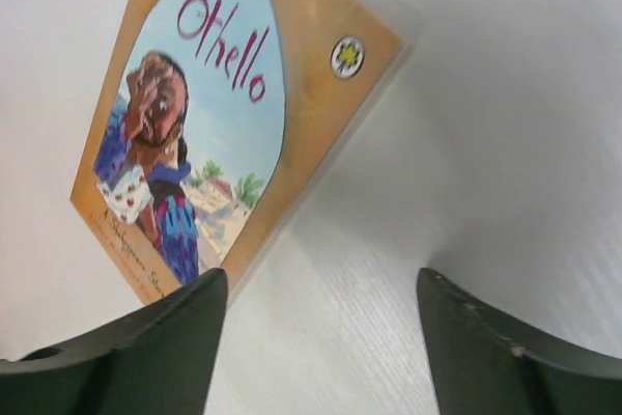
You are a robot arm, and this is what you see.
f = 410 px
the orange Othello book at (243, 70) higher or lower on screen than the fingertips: Higher.
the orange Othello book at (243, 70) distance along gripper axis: 7.9 centimeters.
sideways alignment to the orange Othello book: 3.4 centimeters left.
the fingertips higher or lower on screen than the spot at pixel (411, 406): Higher.
